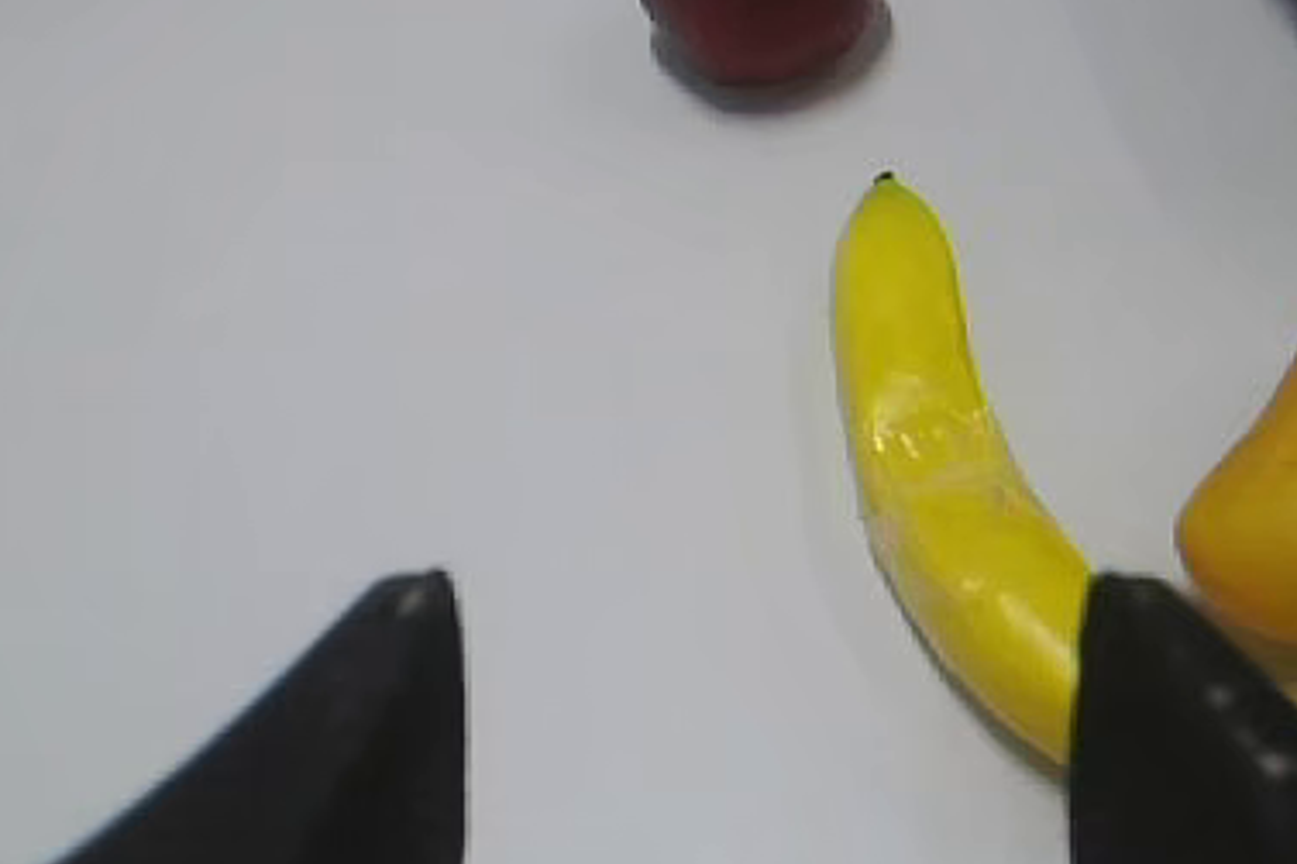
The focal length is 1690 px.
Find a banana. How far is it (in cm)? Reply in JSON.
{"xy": [989, 580], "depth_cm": 36.5}
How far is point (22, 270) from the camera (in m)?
0.499
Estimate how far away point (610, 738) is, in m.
0.385
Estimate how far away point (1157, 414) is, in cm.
43.2
